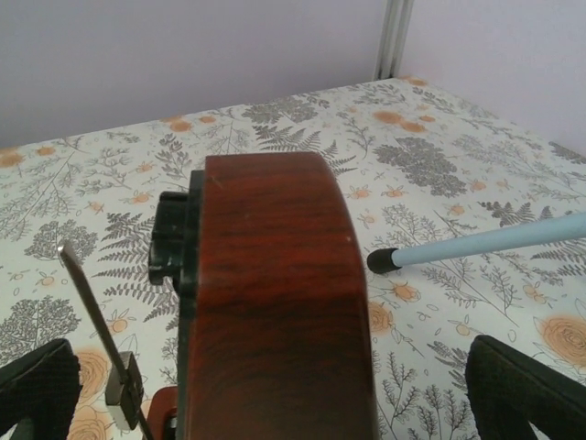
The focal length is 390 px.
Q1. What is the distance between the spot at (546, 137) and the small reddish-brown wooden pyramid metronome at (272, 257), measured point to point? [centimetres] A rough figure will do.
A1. About 59 cm

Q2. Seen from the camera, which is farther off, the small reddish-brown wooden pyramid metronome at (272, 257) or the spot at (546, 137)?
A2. The spot at (546, 137)

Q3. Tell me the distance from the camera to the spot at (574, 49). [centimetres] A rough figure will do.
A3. About 48 cm

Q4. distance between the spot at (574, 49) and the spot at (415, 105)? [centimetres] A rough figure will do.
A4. About 19 cm

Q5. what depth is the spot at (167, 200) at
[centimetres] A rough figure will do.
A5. About 7 cm

